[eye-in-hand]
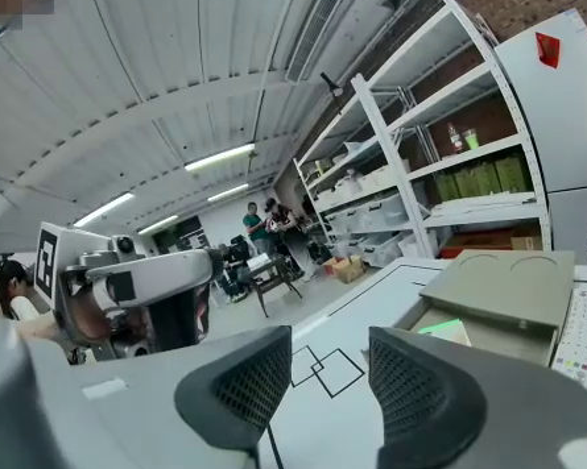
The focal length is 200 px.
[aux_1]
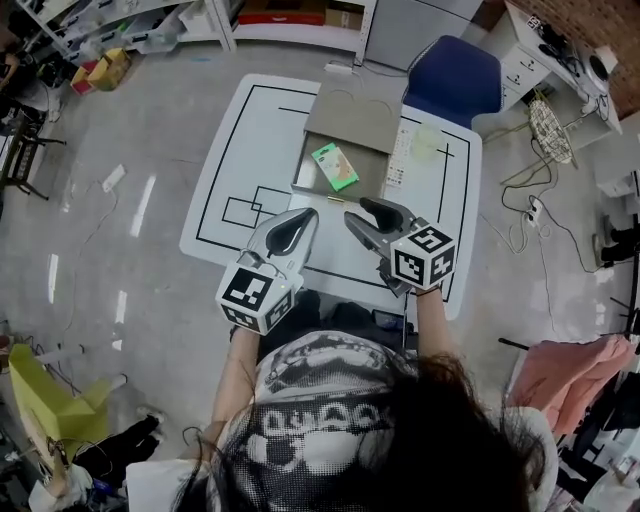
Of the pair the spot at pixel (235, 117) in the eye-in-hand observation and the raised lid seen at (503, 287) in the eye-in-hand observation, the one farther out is the spot at pixel (235, 117) in the eye-in-hand observation.
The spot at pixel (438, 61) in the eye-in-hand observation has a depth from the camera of 1.1 m.
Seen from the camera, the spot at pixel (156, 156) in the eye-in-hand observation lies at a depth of 2.9 m.
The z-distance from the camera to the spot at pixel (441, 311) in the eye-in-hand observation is 0.3 m.
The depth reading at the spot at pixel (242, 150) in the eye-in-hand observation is 3.4 m.
